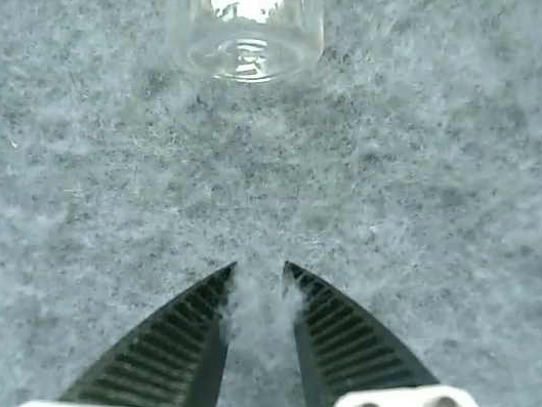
Query: So how far away from us is pixel x=350, y=14 in this picture?
(A) 4 cm (B) 14 cm (C) 7 cm (D) 26 cm
Result: B
Query: Roughly how far is pixel x=259, y=118 from pixel x=141, y=14 in the actual scene? A rough figure will do.
Result: 5 cm
Query: Please report the distance between the lens and pixel x=136, y=0.
(A) 4 cm (B) 15 cm (C) 8 cm (D) 28 cm
Result: B
Query: What's the camera's distance to pixel x=204, y=331?
(A) 10 cm (B) 21 cm
Result: A
